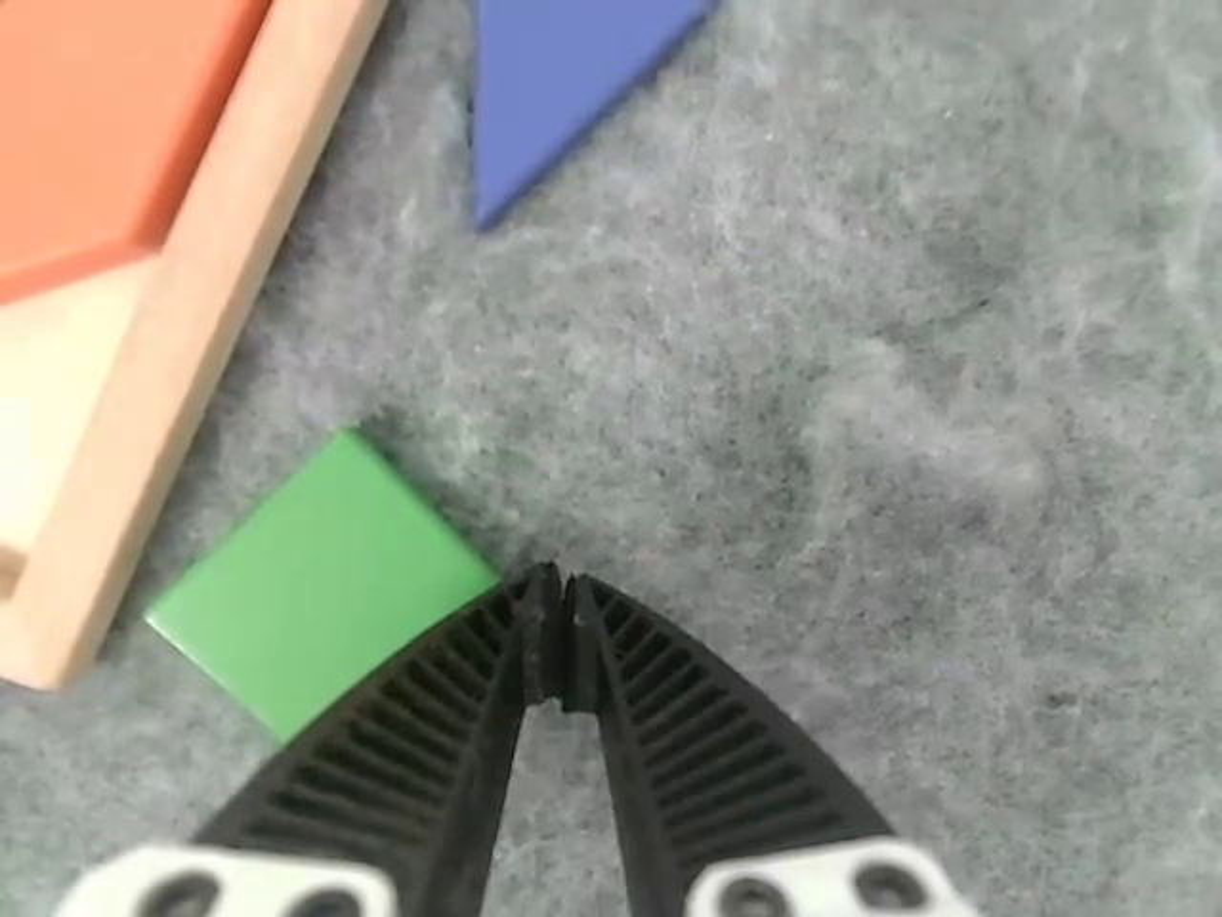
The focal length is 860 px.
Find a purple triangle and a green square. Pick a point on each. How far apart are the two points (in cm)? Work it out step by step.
Purple triangle: pixel (564, 67), depth ≈ 11.6 cm
Green square: pixel (316, 604), depth ≈ 11.2 cm
Gap across the image ≈ 7.8 cm
Depth gap = 11.6 - 11.2 = 0.4 cm
Distance = √(gap across the image² + depth gap²) = √(7.8² + 0.4²) = 7.8 cm
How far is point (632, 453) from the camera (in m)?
0.13
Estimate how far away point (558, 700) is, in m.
0.13
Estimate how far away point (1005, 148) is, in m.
0.13
